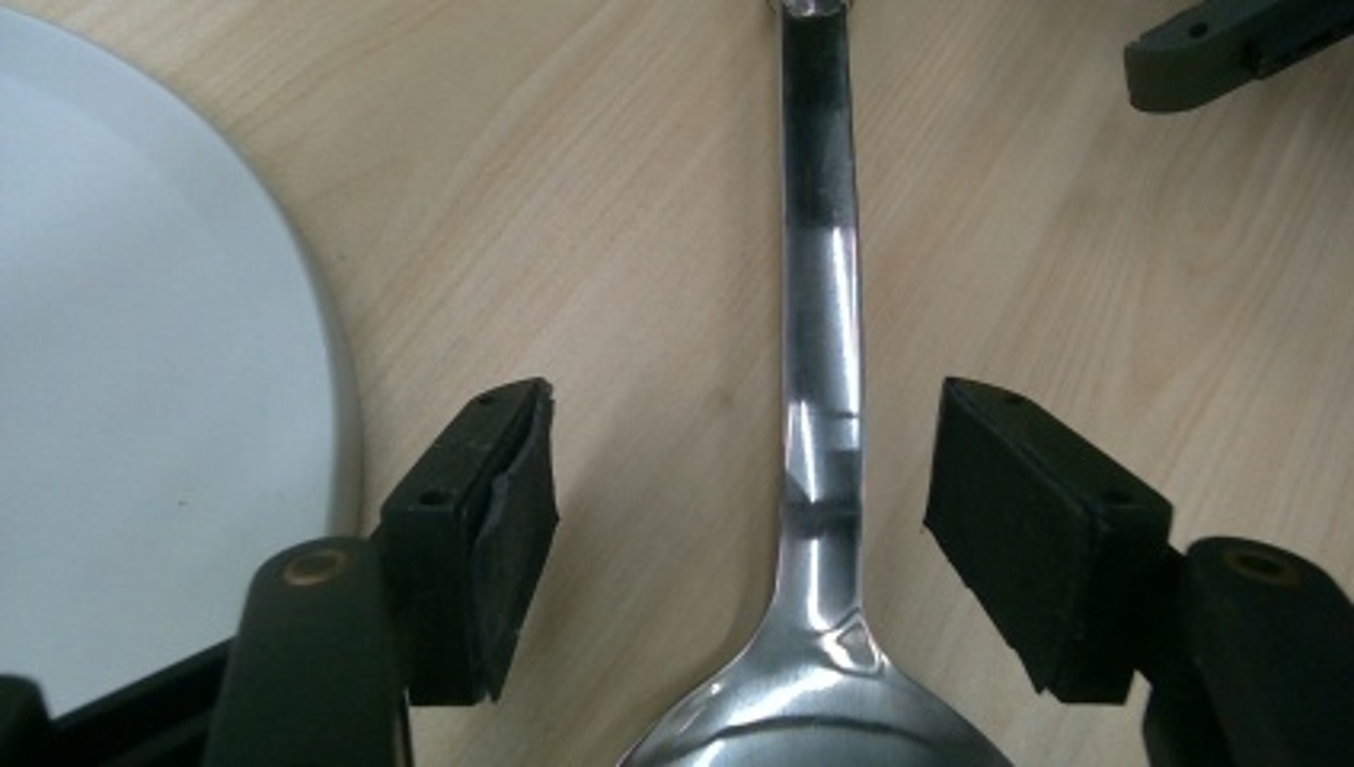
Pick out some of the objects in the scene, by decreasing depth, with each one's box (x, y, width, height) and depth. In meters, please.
metal ladle: [620, 0, 389, 767]; 0.126 m
white plate: [0, 10, 361, 703]; 0.123 m

